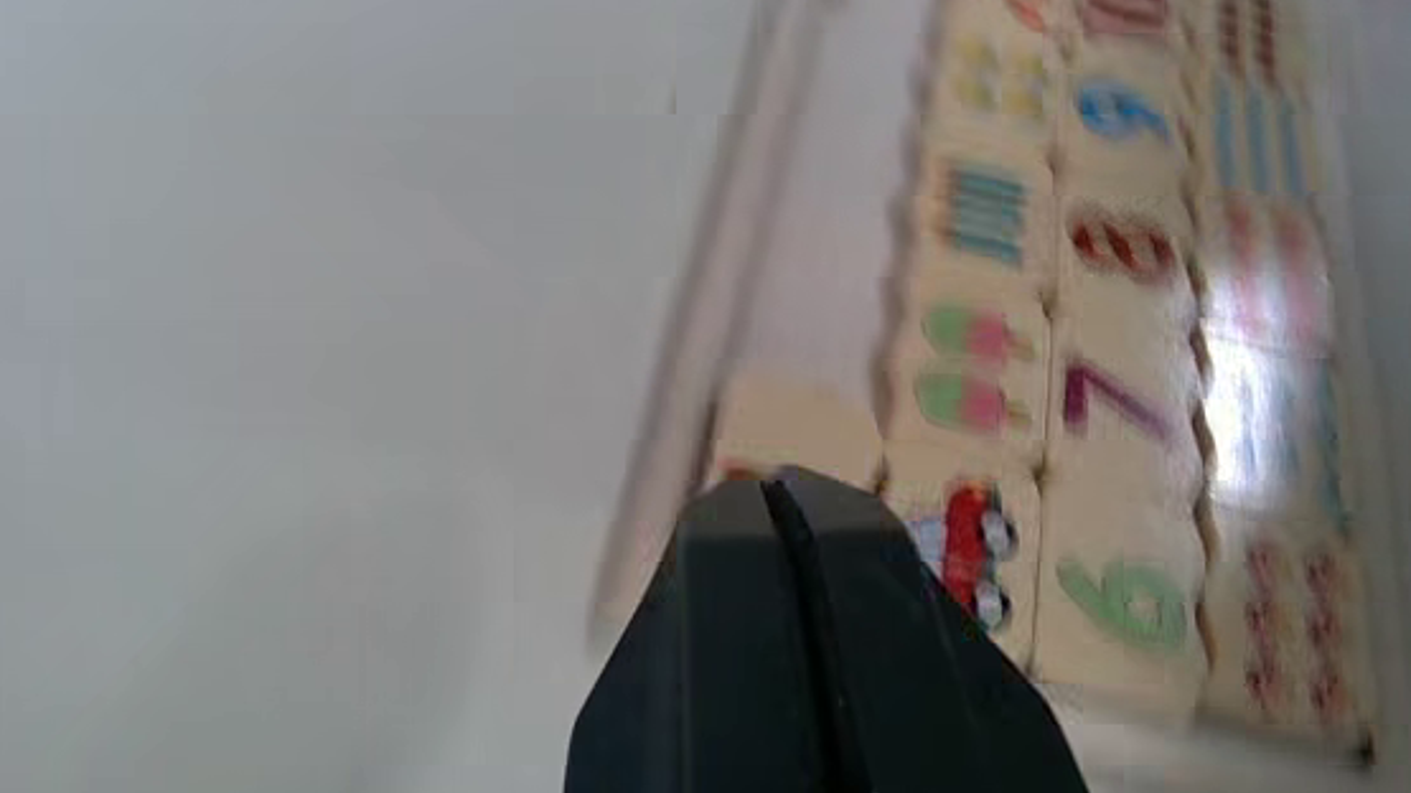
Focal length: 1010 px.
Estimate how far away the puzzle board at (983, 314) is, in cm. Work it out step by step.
Actual size: about 13.0 cm
Opposite edges: (704, 234), (1380, 430)
Apparent size = sqrt((1380 - 704)^2 + (430 - 234)^2) = 704 px
Depth = focal length * actual size / apparent size = 1010 * 13.0 / 704 = 18.7 cm
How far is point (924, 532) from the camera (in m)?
0.160
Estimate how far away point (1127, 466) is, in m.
0.170
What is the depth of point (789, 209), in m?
0.191
